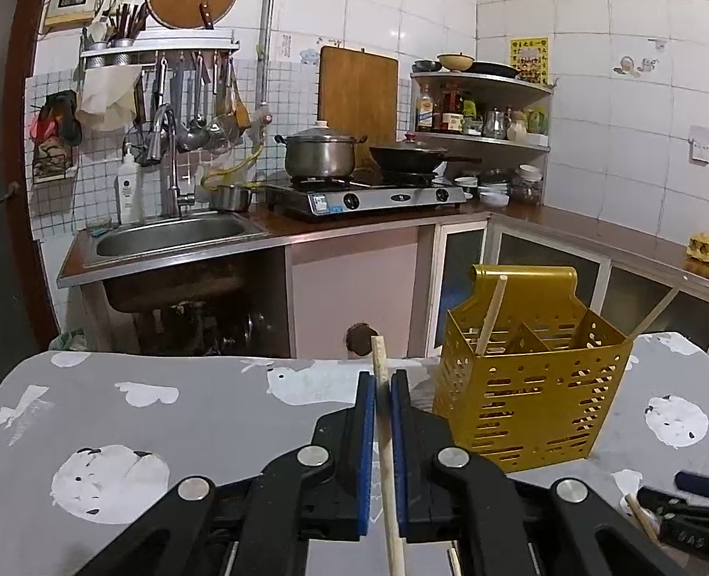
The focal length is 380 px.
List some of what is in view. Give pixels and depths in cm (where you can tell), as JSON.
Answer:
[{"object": "yellow perforated utensil holder", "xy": [530, 383], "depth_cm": 25.5}, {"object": "sink", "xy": [170, 236], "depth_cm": 101.8}, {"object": "wooden chopstick", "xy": [390, 476]}, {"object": "pot", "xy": [320, 155], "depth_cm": 120.5}]

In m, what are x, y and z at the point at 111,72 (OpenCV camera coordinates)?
(-0.797, -0.687, 0.897)

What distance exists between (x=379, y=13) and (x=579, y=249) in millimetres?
1426

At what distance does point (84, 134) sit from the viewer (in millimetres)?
1022

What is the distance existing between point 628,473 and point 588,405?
0.10 m

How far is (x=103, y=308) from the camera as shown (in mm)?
907

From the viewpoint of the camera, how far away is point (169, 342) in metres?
1.31

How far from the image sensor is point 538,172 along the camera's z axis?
1.73 meters

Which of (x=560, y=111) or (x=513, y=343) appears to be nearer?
(x=513, y=343)

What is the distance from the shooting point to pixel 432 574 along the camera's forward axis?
8.02 inches

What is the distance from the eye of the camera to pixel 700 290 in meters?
0.83

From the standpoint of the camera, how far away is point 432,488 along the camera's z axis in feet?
0.22

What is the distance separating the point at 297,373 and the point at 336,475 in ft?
1.17

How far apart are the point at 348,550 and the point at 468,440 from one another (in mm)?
126

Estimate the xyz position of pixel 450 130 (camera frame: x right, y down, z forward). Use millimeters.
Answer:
(469, -788, 1748)

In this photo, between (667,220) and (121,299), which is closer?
(121,299)

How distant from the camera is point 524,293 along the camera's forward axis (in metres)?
0.31
